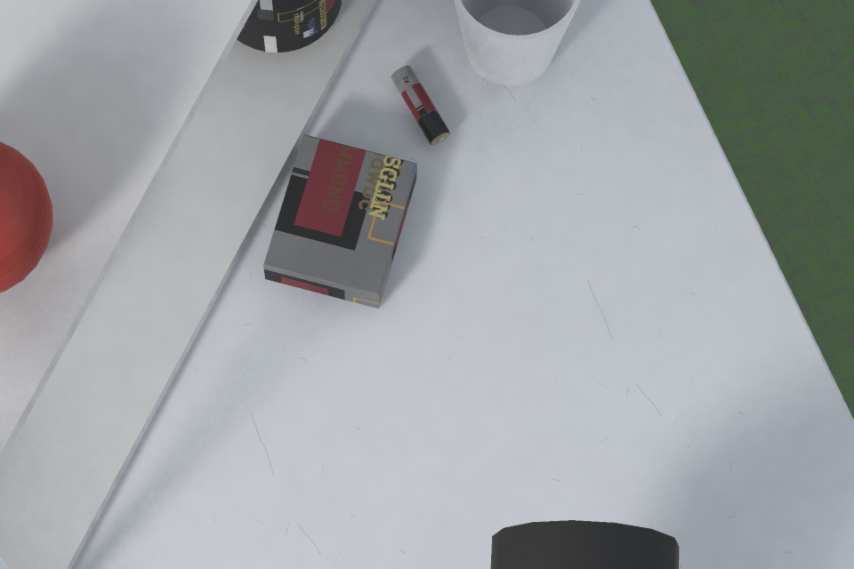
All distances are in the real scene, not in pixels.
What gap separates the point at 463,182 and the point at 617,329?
0.130 m

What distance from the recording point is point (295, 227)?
4.938ft

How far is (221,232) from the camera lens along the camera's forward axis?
152.0 cm

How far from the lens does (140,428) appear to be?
1482 millimetres

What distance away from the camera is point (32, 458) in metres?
1.475

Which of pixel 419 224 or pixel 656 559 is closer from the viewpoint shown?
pixel 656 559

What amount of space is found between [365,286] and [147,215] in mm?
141

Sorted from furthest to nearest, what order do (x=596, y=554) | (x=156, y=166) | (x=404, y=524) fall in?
(x=404, y=524) > (x=156, y=166) > (x=596, y=554)

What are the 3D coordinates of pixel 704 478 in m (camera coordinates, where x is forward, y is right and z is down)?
(1.490, 0.163, 0.114)

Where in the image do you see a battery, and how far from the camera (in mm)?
(420,105), 1544 mm

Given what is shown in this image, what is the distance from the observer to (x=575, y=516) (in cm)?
148.2

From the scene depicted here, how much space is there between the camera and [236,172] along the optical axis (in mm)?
1532

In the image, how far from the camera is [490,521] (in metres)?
1.480

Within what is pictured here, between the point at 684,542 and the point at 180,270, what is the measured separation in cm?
33.8

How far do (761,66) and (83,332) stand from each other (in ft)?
3.526

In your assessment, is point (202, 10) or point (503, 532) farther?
point (202, 10)

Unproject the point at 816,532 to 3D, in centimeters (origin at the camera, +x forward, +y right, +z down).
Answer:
(148.1, 22.7, 14.4)

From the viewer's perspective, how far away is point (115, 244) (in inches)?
48.67
